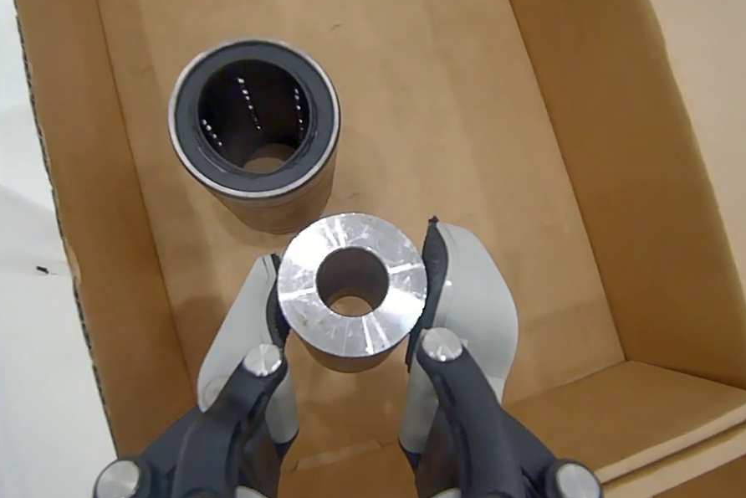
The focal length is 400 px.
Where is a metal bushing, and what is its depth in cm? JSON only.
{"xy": [251, 111], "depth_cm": 14.6}
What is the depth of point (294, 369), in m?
0.179
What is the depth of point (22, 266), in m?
0.176
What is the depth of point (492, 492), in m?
0.061
